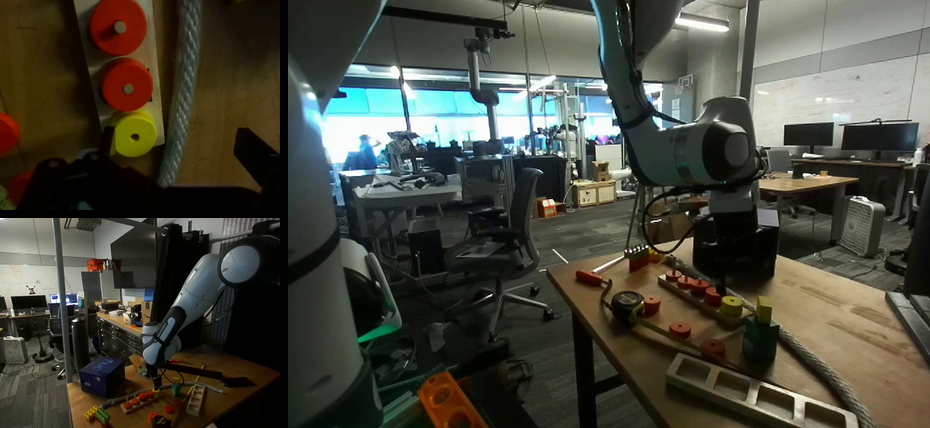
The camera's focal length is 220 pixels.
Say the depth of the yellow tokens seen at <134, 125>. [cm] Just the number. 17.2
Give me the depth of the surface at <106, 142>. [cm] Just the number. 13.1
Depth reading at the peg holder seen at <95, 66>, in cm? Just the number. 16.8
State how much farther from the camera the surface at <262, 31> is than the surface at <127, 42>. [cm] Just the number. 4.9
